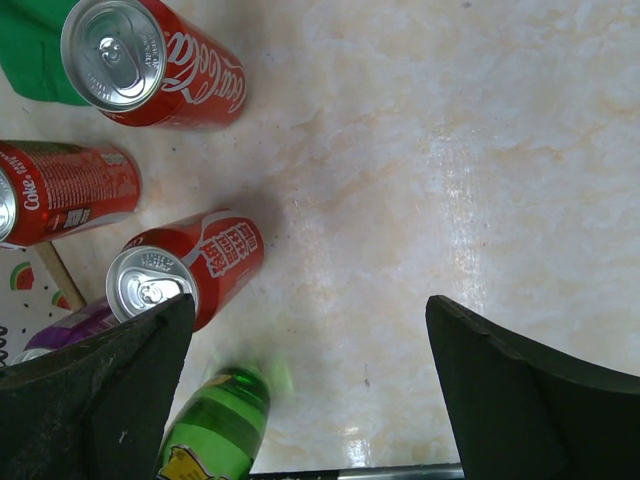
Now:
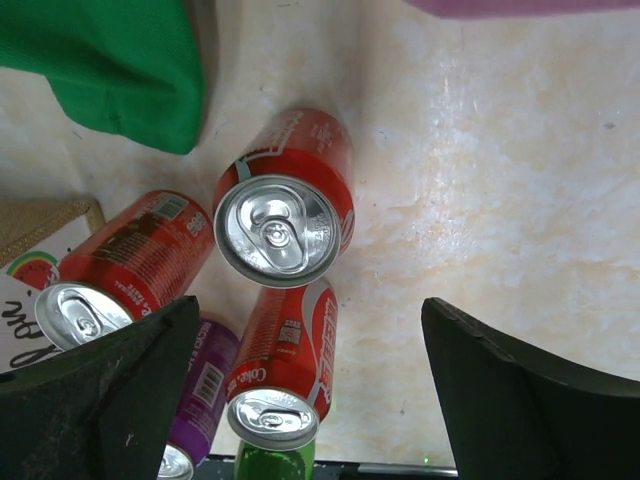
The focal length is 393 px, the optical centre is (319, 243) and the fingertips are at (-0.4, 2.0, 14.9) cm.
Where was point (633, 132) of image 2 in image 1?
[491, 5]
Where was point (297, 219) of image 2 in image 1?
[126, 37]
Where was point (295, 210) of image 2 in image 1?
[124, 28]
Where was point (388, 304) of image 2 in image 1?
[316, 236]
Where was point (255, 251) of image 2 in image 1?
[101, 78]
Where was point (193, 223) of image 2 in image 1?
[110, 156]
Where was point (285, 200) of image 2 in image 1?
[114, 20]
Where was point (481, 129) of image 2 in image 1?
[352, 32]
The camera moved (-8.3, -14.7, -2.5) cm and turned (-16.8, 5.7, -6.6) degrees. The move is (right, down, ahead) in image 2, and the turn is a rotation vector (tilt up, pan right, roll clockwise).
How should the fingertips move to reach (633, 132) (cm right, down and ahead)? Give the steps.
Same point in image 1: (491, 5)
Lens distortion: small
With the camera's turn undone = (491, 5) rotated by (16.8, -5.7, 6.6) degrees = (522, -147)
Disparity in y = -147 - 132 = -279 px
Pixels from centre = -147 - 243 = -390 px
Depth = (focal length * move down - pixels from centre * move ahead) / disparity = (393 * (-14.7) - (-390) * (-2.5)) / (-279) = (-5777.1 - 975) / (-279) = -6752.1 / (-279) = 24.2 cm
Right of the camera: about 19.6 cm
Down from the camera: about -6.9 cm
Offset = (right, down, depth) - fingertips = (19.6, -6.9, 24.2) - (-0.4, 2.0, 14.9) = (20.0, -8.9, 9.3) cm
If I closed now, would that point be between the fingertips? no
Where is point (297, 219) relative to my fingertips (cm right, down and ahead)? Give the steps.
Same point in image 1: (126, 37)
Lens distortion: small
With the camera's turn undone = (126, 37) rotated by (16.8, -5.7, 6.6) degrees = (57, -198)
Disparity in y = -198 - 219 = -417 px
Pixels from centre = -198 - 243 = -441 px
Depth = (focal length * move down - pixels from centre * move ahead) / disparity = (393 * (-14.7) - (-441) * (-2.5)) / (-417) = (-5777.1 - 1102.5) / (-417) = -6879.6 / (-417) = 16.5 cm
Right of the camera = (x - centre x) * depth / focal length = (297 - 319) * 16.5 / 393 = -0.9 cm
Down from the camera = (y - centre y) * depth / focal length = (219 - 243) * 16.5 / 393 = -1.0 cm
Offset = (right, down, depth) - fingertips = (-0.9, -1.0, 16.5) - (-0.4, 2.0, 14.9) = (-0.5, -3.0, 1.6) cm
If I closed now, would that point be between the fingertips? no
